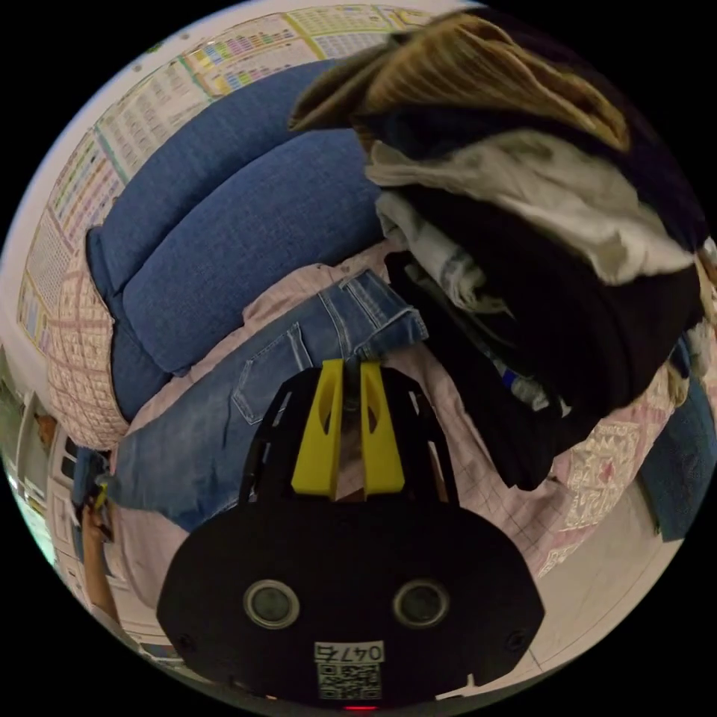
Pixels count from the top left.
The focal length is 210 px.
Query: Pixel column 219, row 347 and the back pocket seen at column 269, row 369: distance? [cm] Round it.
Result: 26
Query: What's the range from the camera to the back pocket seen at column 269, row 369? [cm] Round it.
Result: 42
Query: How far does the camera sit from pixel column 529, row 474? [cm] Round it.
Result: 15
Query: How far away does pixel column 441, row 369 sit from the point where this was shot? [cm] Round it.
Result: 26
